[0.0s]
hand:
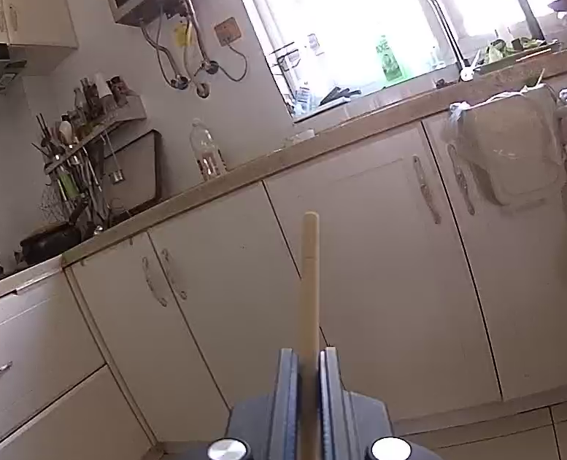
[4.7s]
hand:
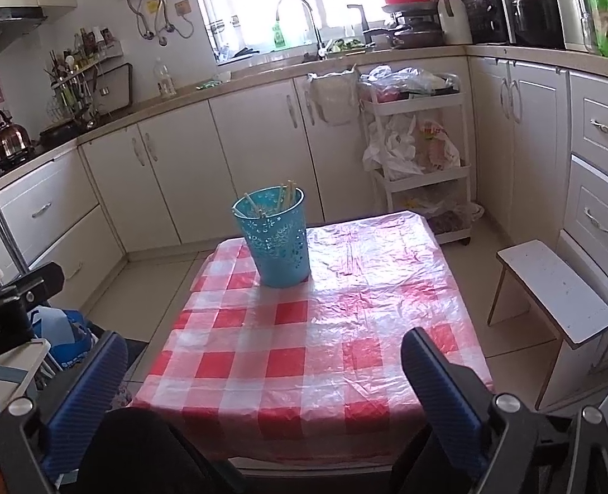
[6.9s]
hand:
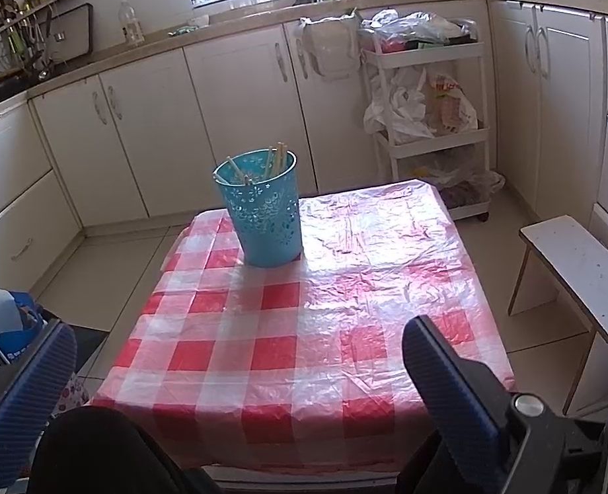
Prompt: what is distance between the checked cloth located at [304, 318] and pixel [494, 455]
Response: Approximately 48 cm

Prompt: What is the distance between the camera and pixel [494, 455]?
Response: Approximately 7 cm

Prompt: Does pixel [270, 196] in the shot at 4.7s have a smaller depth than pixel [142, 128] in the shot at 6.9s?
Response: Yes

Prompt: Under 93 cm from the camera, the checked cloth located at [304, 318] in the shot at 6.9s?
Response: Yes

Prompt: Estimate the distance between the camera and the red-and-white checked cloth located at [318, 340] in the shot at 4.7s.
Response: Approximately 51 cm

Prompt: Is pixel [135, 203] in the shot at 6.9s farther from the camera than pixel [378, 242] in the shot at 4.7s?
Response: Yes

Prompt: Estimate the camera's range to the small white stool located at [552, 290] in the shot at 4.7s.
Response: Approximately 67 cm

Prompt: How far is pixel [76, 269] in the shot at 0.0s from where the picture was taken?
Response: Approximately 130 cm

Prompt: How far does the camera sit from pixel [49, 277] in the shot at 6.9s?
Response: Approximately 147 cm

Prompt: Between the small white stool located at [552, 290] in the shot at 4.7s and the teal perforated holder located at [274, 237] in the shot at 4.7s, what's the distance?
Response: Approximately 68 cm

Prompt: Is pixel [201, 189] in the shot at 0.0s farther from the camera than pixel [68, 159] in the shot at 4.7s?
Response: No

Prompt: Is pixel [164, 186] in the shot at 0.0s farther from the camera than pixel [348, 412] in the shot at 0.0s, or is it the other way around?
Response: Pixel [164, 186] in the shot at 0.0s

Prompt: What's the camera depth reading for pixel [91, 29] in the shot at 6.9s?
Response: Approximately 164 cm

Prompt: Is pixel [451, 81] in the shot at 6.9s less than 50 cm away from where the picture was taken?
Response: No

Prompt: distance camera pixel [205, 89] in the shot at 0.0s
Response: Approximately 159 cm

